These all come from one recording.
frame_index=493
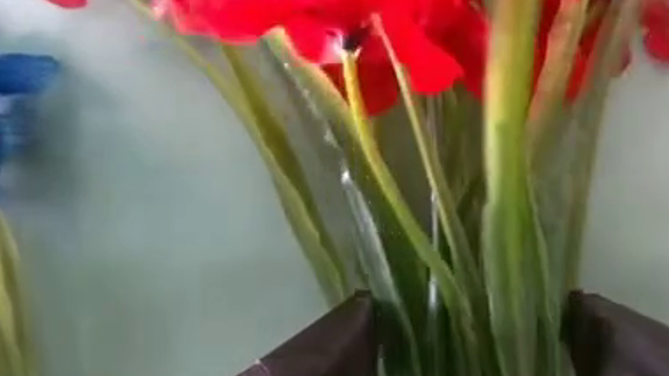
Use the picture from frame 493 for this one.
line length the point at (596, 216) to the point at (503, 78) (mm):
42
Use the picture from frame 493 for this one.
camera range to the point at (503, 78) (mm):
84
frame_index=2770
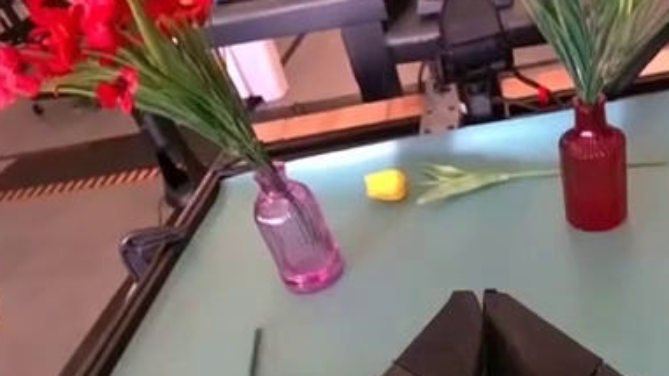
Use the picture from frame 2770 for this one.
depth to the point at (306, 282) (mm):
553
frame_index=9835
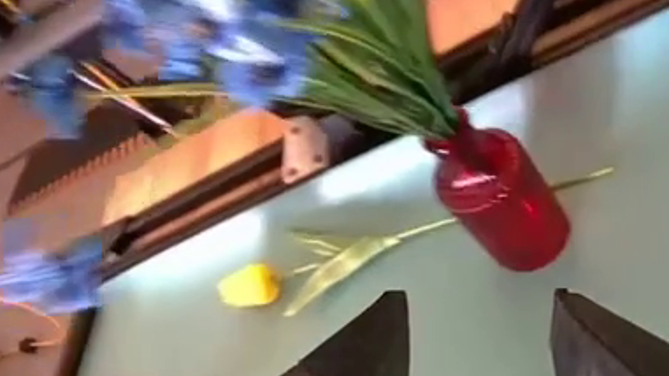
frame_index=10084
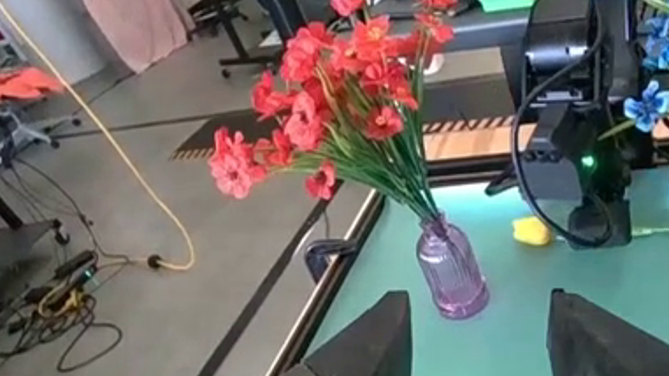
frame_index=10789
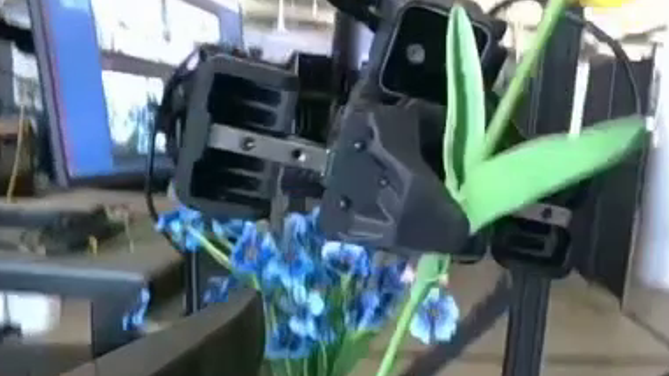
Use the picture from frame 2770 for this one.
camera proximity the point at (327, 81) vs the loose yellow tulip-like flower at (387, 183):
loose yellow tulip-like flower at (387, 183)
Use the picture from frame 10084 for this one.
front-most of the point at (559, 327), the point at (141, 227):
point at (559, 327)
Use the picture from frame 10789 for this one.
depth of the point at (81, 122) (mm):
927
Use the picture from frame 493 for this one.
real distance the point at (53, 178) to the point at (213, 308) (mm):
51
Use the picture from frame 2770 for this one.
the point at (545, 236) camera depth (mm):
521
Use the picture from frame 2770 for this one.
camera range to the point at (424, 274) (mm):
532
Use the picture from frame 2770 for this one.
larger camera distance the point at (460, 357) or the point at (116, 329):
point at (116, 329)
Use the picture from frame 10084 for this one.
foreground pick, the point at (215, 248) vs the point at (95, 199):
point at (215, 248)
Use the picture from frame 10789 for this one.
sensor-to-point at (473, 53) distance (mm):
228
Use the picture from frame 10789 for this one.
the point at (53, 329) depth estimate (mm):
2958
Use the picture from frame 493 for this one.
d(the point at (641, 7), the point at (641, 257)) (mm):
48
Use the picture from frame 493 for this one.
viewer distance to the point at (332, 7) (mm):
86
